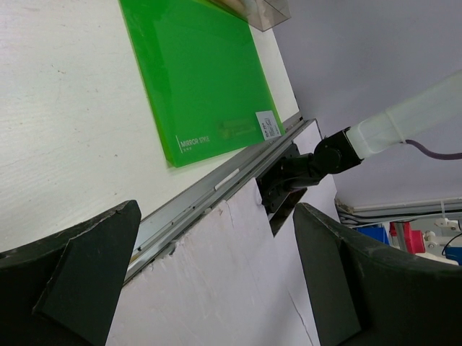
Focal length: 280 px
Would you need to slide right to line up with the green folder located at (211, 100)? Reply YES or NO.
NO
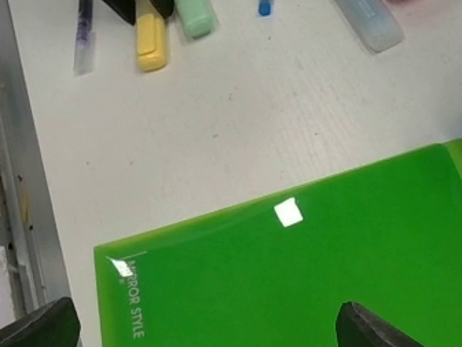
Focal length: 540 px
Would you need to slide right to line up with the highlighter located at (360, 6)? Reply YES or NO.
YES
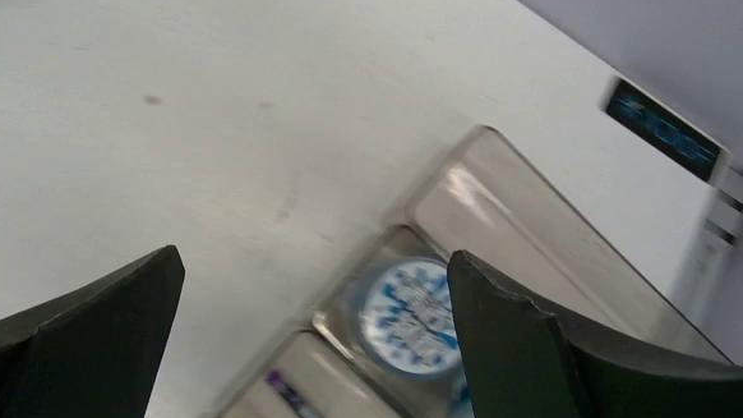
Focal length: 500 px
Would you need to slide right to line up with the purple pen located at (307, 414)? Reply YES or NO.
NO
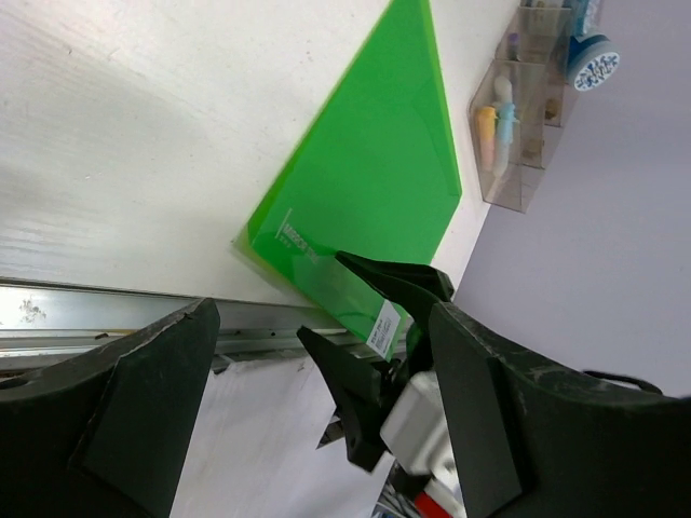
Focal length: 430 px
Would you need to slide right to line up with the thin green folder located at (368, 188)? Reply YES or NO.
YES
